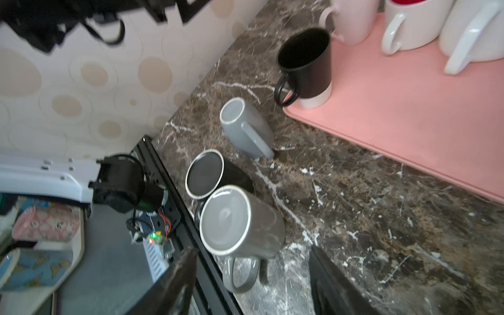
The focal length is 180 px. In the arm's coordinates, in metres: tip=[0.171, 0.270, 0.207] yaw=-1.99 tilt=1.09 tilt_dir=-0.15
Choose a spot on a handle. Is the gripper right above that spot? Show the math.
Handle: pixel (459, 60)
Going straight down, the gripper lands at: (316, 266)
Gap right in the picture ≈ 0.229 m
Gap up in the picture ≈ 0.207 m
Picture right, in the arm's axes = (cos(yaw), sin(yaw)) = (cos(-1.99), sin(-1.99)) = (-0.407, -0.913)
Picture up, in the arm's axes = (-sin(yaw), cos(yaw)) = (0.913, -0.407)
Move = gap right · picture right + gap up · picture up = 0.229 · (-0.407, -0.913) + 0.207 · (0.913, -0.407) = (0.096, -0.293) m
Goal = tip + move = (0.171, 0.270) + (0.096, -0.293) = (0.267, -0.023) m
Distance to move = √(0.096² + (-0.293)²) = 0.308 m
Lined up (within 0.02 m)? 0.308 ≥ 0.02, so no
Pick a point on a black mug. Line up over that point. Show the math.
Black mug: pixel (303, 57)
Going straight down, the gripper lands at: (316, 266)
Gap right in the picture ≈ 0.052 m, after correcting for the viewing angle (in raw pixels, the point is left of the landing spot)
Gap up in the picture ≈ 0.318 m
Picture right, in the arm's axes = (cos(yaw), sin(yaw)) = (cos(-1.99), sin(-1.99)) = (-0.407, -0.913)
Picture up, in the arm's axes = (-sin(yaw), cos(yaw)) = (0.913, -0.407)
Move = gap right · picture right + gap up · picture up = 0.052 · (-0.407, -0.913) + 0.318 · (0.913, -0.407) = (0.269, -0.177) m
Goal = tip + move = (0.171, 0.270) + (0.269, -0.177) = (0.440, 0.093) m
Distance to move = √(0.269² + (-0.177)²) = 0.322 m
Lined up to begin with (within 0.02 m)? 0.322 ≥ 0.02, so no
